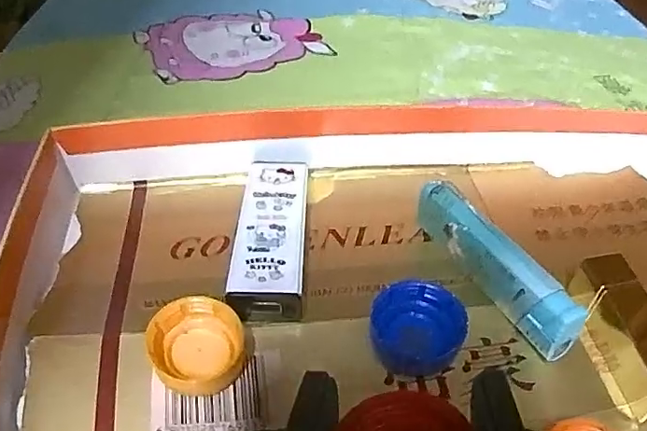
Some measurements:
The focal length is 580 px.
Q: Of two statements, 'the orange cap at pixel (192, 339) is left of the centre' and 'the orange cap at pixel (192, 339) is right of the centre', which is true, the second or the first?
A: the first
Q: Suppose the frame gets spun around a half turn. Would the blue cap at pixel (421, 322) then be to the right or left of the orange cap at pixel (192, 339)?
A: left
